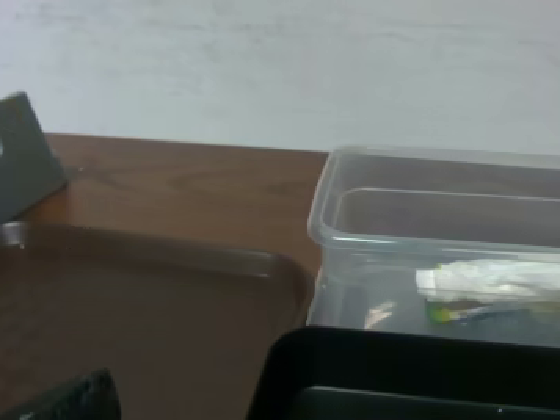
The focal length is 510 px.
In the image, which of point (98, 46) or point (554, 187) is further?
point (98, 46)

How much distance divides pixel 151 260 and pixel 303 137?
263 mm

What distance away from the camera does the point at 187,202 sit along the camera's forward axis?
521 millimetres

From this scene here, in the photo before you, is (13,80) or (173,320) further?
(13,80)

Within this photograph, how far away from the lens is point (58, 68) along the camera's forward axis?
0.657 m

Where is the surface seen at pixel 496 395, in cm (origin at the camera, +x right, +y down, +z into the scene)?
(12.6, 10.9, 27.8)

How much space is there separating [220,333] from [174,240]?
0.388ft

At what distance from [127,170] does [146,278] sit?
21.3 cm

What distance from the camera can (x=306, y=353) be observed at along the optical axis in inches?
11.69

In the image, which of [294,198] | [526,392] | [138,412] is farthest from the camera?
[294,198]

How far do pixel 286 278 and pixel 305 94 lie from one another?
269 millimetres

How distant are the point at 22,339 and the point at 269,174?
0.292 m

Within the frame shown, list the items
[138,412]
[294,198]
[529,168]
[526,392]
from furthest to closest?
[294,198] > [529,168] > [138,412] > [526,392]

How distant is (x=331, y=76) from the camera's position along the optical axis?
0.575 metres

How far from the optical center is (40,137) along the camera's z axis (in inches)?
21.05

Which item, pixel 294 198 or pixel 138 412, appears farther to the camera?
pixel 294 198

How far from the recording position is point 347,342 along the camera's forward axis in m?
0.289

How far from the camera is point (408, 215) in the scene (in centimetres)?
37.3

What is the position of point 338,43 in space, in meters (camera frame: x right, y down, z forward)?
(0.065, -0.182, 0.557)

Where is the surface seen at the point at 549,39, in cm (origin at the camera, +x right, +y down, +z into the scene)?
(28.0, -17.9, 49.8)

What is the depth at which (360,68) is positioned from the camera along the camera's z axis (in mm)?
563

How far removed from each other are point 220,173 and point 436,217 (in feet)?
0.923

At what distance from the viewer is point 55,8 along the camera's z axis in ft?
2.042
